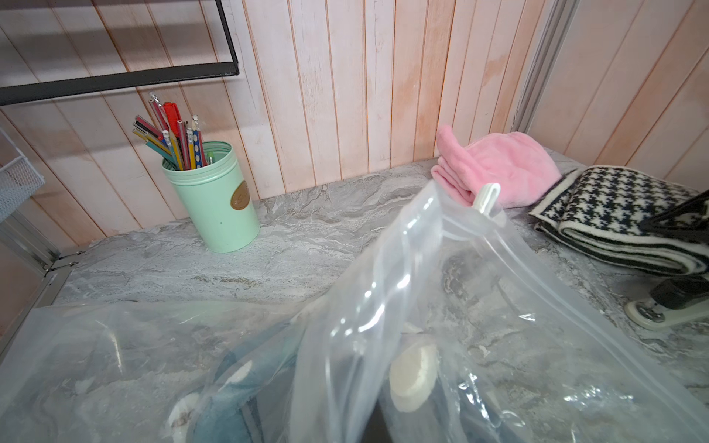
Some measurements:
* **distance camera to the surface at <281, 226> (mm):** 483
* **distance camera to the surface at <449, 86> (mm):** 589
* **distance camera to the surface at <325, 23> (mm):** 447
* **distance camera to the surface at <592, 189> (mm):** 436
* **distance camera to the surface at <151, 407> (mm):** 279
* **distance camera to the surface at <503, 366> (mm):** 286
